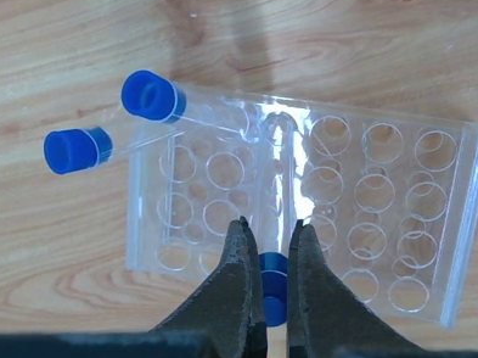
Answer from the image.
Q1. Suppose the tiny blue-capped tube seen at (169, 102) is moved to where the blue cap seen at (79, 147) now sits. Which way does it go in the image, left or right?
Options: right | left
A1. left

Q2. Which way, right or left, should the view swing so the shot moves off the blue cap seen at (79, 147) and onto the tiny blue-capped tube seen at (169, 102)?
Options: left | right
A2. right

